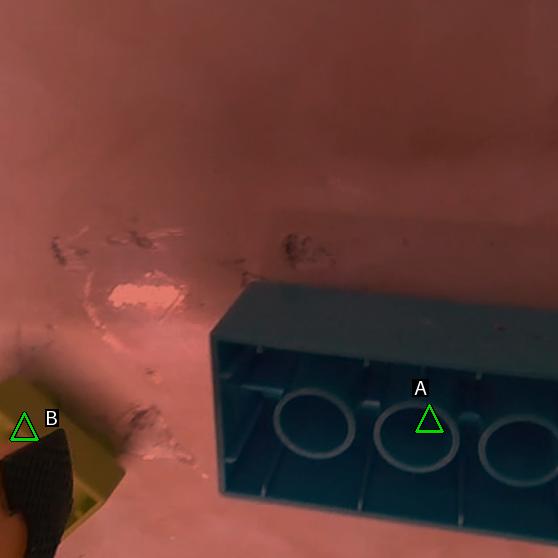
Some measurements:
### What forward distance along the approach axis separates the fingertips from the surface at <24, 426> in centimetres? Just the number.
2.2

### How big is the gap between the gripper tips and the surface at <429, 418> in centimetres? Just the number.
1.5

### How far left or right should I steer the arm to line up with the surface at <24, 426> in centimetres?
6.4 to the left

